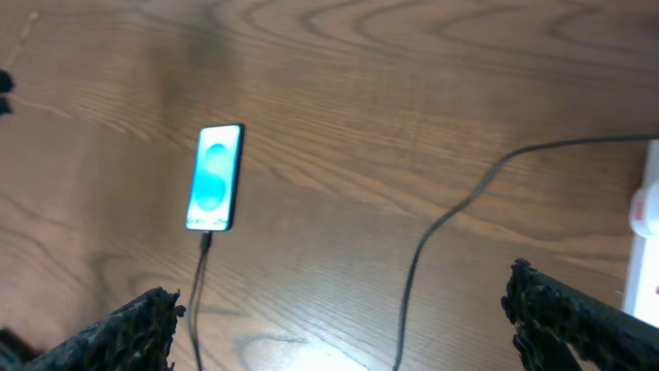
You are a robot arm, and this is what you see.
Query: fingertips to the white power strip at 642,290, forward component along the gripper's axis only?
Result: About 15.5 cm, forward only.
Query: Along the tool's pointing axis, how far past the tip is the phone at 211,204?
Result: That'd be 34.8 cm.
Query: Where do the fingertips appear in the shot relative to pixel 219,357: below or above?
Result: In the shot, the fingertips are above pixel 219,357.
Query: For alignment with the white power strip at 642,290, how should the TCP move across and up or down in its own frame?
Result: The gripper should go 27.4 cm to the right and 13.3 cm down.
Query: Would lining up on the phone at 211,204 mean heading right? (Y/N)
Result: N
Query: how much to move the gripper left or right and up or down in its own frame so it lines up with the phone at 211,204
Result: The sideways and vertical offset from the gripper's axis to the phone at 211,204 is 16.6 cm to the left and 15.3 cm down.
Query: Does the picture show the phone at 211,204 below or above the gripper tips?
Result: In the picture, the phone at 211,204 is above the gripper tips.
